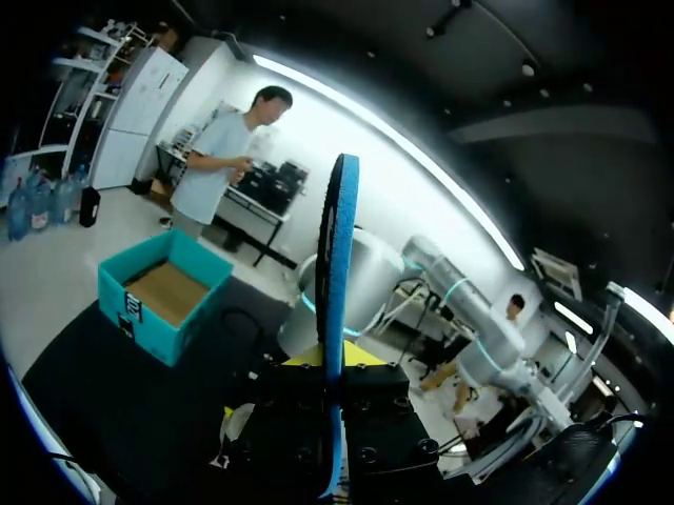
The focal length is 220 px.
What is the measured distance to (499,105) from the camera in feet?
4.936

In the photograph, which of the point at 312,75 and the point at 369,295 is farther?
the point at 312,75

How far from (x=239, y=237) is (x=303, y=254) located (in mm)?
1034

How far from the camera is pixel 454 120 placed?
2.241 m

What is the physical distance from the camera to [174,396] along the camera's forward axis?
1.107 ft

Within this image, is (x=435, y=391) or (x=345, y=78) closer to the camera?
(x=345, y=78)

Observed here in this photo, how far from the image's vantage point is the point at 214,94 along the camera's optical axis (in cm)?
240.4

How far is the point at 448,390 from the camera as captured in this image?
2681mm

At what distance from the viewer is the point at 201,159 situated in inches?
37.64

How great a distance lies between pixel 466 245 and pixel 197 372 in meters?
4.131

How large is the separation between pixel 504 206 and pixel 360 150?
266.2cm

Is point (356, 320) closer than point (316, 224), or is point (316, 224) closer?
point (356, 320)

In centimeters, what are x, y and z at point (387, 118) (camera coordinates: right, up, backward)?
(62.6, 176.8, -236.1)

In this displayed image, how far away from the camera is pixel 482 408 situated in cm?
263.1

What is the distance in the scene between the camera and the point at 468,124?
1931 mm

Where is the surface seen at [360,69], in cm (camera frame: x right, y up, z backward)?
(32.2, 261.3, -225.0)

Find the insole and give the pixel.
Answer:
(338,316)

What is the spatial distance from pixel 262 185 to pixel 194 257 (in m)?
2.134
